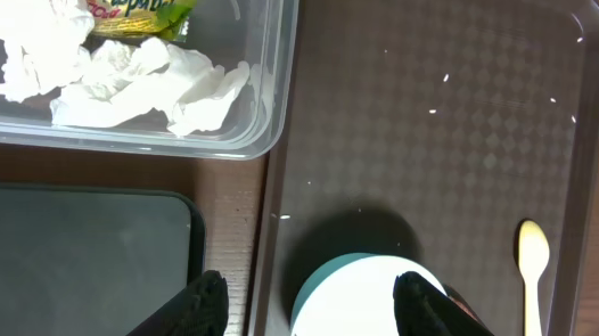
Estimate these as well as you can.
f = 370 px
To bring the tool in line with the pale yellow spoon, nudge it right.
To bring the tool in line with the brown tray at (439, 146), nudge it right.
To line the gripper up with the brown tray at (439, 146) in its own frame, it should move 0.108 m right and 0.053 m down.
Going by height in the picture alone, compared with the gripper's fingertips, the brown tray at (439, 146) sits higher.
